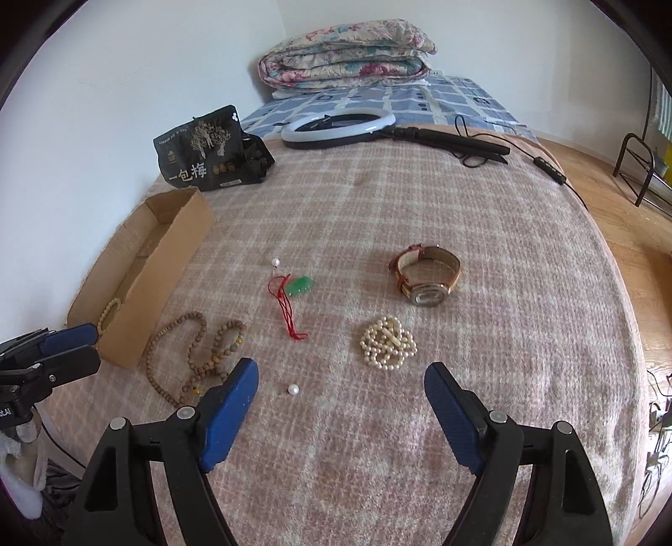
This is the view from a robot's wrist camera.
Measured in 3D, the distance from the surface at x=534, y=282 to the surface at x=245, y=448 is 300 millimeters.
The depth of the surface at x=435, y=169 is 335 millimeters.
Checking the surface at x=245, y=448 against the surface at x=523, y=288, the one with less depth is the surface at x=245, y=448.
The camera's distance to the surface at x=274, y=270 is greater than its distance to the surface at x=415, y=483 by 133 millimeters.
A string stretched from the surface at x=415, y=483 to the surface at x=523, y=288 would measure 194 millimeters.
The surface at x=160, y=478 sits 153 millimeters from the camera.
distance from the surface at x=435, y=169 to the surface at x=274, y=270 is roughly 272 millimeters
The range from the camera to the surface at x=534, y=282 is 201 millimeters.
